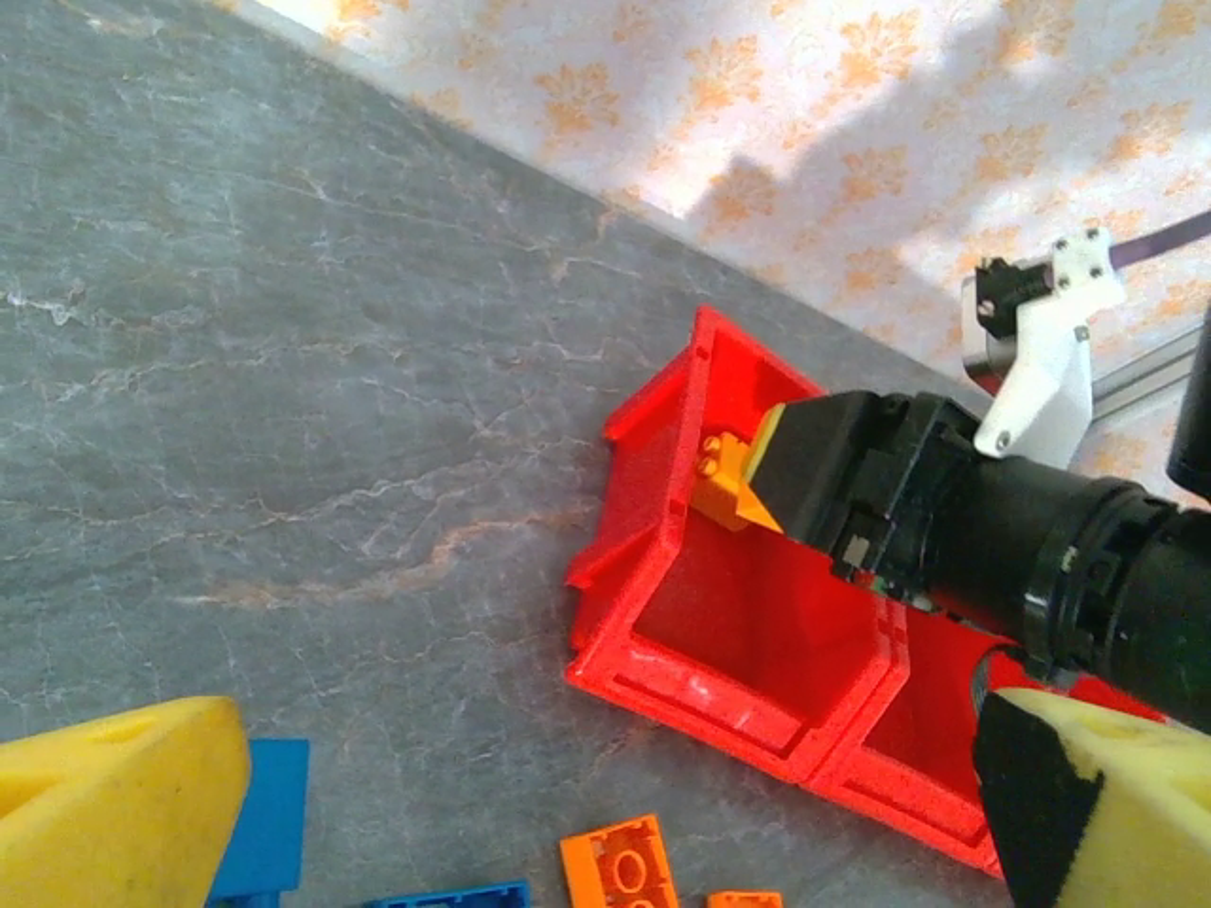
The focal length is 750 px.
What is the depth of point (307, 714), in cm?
24.8
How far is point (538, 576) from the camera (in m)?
0.326
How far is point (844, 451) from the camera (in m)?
0.263
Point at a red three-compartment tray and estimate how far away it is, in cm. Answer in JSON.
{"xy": [716, 632], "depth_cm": 36.7}
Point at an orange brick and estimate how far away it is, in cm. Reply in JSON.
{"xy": [615, 865], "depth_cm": 26.0}
